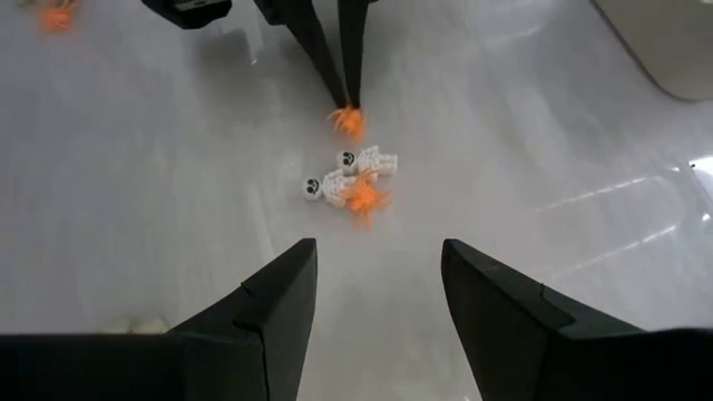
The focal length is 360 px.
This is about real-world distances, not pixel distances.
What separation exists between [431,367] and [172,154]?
0.619 feet

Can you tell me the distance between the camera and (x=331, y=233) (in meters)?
0.203

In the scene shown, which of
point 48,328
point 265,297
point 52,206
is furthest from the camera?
point 52,206

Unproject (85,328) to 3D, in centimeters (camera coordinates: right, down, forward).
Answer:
(-13.9, 6.7, 18.6)

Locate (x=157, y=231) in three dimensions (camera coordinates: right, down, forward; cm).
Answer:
(-11.0, 1.8, 20.3)

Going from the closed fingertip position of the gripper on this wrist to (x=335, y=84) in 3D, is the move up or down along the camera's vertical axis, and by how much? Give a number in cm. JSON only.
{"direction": "up", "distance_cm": 8.5}

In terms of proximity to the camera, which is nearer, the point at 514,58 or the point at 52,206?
the point at 52,206

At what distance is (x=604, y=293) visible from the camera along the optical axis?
192mm

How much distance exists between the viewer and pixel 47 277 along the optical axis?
194mm

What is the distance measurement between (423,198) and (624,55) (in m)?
0.175

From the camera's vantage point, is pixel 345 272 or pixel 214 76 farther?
pixel 214 76

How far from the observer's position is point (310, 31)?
0.655 feet

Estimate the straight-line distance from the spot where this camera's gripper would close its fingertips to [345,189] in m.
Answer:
0.096

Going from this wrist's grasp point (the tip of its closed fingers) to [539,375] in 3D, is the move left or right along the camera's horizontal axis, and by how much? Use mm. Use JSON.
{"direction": "right", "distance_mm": 22}

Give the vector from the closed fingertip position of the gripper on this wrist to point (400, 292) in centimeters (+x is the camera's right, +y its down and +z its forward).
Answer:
(1.4, 3.1, 8.3)

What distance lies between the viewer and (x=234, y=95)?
0.231m

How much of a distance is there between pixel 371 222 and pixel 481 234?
62mm

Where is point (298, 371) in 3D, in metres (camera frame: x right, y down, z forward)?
(-0.013, 0.040, 0.084)

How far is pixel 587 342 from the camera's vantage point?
54 millimetres

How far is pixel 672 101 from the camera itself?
0.756 ft

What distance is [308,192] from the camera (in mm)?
199

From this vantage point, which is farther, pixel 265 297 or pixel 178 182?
pixel 178 182

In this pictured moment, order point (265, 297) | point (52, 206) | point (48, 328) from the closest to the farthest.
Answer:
point (265, 297) < point (48, 328) < point (52, 206)

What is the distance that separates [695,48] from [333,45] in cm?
21.1

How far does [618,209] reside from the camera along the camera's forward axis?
207 millimetres

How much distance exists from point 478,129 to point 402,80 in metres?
0.057

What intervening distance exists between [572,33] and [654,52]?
0.049 metres
